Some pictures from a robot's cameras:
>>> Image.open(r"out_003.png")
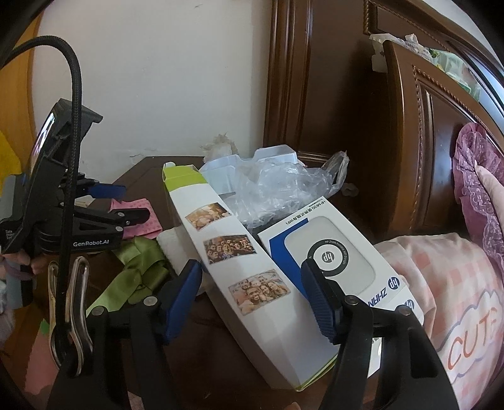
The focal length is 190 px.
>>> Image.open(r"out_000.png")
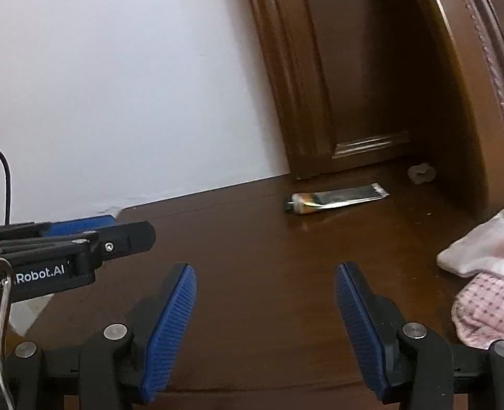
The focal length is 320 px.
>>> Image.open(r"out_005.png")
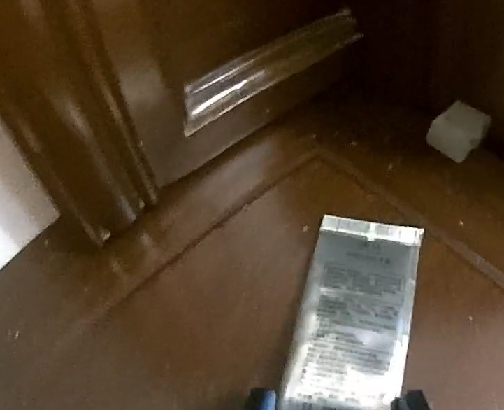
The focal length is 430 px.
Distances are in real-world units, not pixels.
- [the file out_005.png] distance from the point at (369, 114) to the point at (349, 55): 3cm.
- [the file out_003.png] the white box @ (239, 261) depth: 11cm.
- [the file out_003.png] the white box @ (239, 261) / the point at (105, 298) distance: 13cm.
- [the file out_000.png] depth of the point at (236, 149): 46cm.
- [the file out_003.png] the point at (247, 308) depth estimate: 9cm.
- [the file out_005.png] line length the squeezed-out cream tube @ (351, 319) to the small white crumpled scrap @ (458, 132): 11cm.
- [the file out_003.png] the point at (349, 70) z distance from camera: 25cm.
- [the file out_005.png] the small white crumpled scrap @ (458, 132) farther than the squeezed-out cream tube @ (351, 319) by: 5cm.
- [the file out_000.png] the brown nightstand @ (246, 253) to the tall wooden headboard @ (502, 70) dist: 31cm.
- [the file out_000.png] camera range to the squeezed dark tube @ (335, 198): 36cm.
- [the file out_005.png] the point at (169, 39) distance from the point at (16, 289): 13cm.
